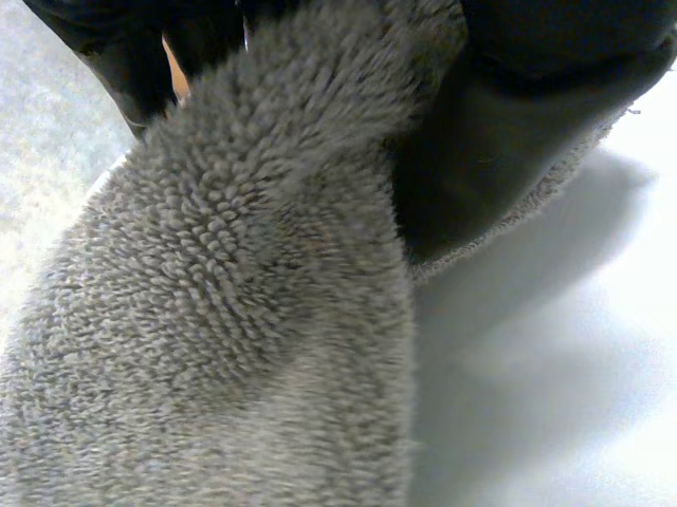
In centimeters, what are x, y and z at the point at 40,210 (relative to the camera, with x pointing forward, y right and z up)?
(74.1, -53.9, 8.4)

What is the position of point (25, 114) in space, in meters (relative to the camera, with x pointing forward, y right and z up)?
(0.810, -0.618, 0.281)

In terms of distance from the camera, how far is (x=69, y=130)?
88.1cm

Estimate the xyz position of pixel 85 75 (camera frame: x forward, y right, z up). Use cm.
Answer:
(100.4, -62.1, 44.4)

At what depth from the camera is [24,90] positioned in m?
0.84

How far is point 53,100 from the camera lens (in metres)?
0.89

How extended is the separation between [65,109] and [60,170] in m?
0.18

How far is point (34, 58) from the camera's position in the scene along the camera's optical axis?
90.0cm

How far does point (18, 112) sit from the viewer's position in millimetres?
800

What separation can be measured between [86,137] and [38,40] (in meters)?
0.26

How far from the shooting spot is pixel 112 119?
1009 millimetres

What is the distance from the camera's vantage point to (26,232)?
2.299ft

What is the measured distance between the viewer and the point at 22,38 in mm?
901

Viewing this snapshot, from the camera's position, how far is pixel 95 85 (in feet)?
3.35
